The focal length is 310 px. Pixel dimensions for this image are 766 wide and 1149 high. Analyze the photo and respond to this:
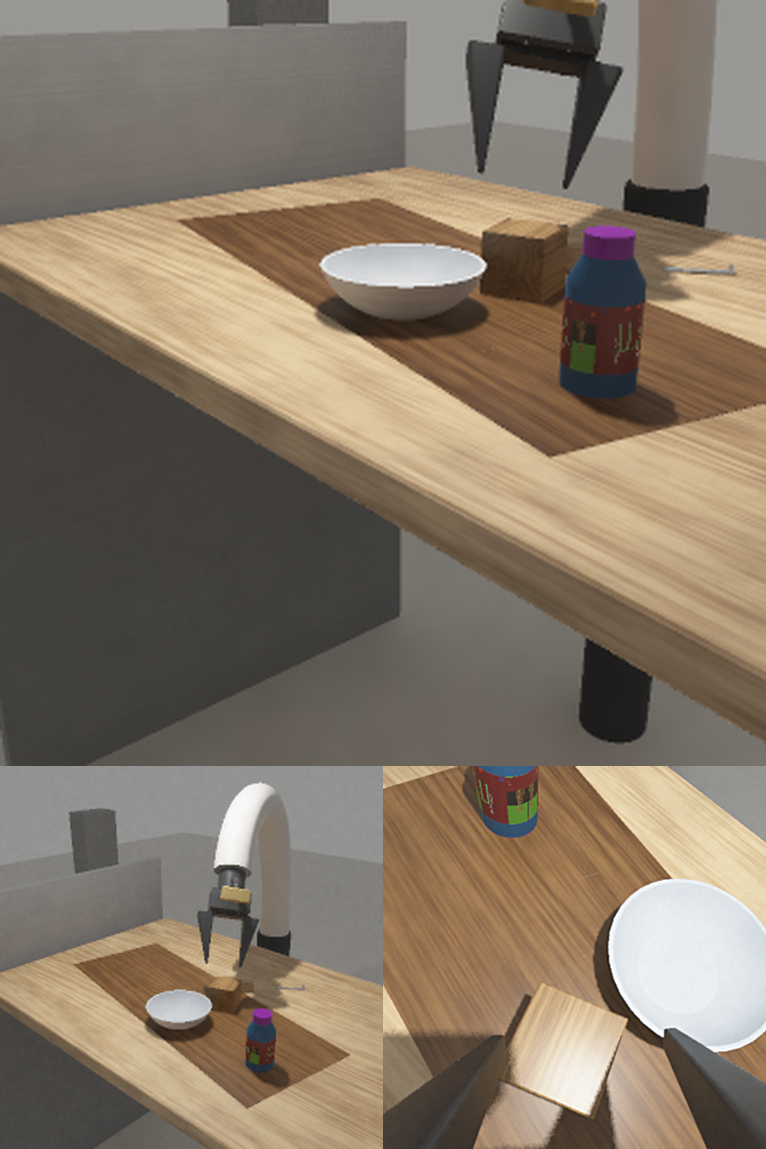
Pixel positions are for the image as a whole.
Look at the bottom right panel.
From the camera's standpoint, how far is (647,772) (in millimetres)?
315

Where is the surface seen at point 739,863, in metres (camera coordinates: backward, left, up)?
(-0.285, -0.156, 0.089)

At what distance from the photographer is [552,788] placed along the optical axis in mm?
289

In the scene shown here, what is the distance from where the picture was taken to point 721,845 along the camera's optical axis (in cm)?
29.1

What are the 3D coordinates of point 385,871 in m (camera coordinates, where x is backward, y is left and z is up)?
(-0.236, 0.139, 0.063)

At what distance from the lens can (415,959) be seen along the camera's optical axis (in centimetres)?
21.4

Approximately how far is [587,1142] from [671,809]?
29.5 centimetres

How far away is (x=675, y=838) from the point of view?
0.287m

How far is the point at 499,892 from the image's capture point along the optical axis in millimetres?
241

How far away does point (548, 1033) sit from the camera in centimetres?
15.6

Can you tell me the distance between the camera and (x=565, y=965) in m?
0.225

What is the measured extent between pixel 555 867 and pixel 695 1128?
21.5 cm

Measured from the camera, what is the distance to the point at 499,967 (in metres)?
0.219

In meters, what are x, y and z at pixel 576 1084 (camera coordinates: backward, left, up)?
(-0.149, -0.001, -0.061)
